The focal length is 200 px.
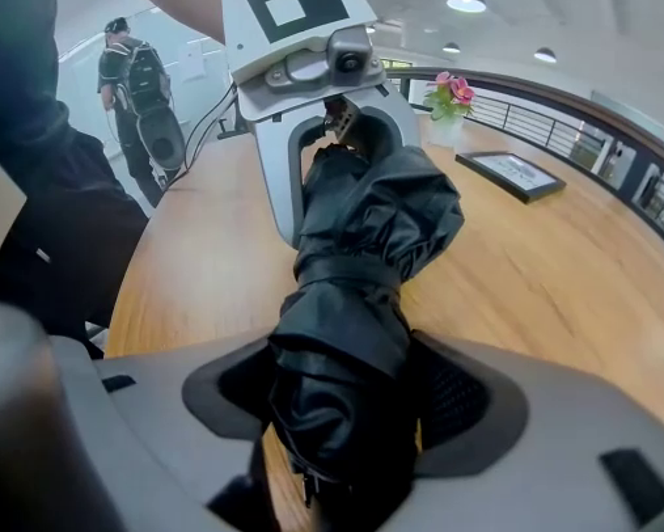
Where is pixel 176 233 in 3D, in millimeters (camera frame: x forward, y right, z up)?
(203, -185, 32)

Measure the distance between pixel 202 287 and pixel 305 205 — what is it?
0.365 ft

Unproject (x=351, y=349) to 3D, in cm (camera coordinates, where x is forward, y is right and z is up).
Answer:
(8.5, 0.8, -3.6)

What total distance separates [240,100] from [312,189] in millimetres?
77

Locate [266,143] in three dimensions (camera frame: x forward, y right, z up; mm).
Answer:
(110, -43, 77)

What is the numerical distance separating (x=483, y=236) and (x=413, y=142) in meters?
0.124

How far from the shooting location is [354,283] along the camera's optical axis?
0.103 m

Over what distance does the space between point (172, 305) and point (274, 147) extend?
0.147 metres

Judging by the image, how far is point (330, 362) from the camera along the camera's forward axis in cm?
8.5

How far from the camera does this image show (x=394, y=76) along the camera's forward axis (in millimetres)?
899

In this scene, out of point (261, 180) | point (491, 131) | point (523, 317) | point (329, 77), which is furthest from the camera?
point (491, 131)

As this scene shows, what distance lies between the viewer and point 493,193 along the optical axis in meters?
0.216

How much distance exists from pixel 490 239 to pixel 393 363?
167 mm

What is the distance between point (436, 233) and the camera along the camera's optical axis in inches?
4.05

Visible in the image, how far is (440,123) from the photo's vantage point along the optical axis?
0.937 feet

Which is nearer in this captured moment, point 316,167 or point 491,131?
point 316,167

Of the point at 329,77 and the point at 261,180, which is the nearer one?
the point at 329,77

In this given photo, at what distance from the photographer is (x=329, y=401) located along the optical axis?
0.080m

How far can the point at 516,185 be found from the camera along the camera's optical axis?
0.210m

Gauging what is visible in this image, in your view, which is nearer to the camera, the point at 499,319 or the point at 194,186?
the point at 499,319

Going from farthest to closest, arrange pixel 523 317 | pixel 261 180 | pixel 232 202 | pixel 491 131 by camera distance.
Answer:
pixel 491 131
pixel 261 180
pixel 232 202
pixel 523 317

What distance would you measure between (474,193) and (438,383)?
0.823 ft

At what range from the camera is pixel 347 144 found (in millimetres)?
153
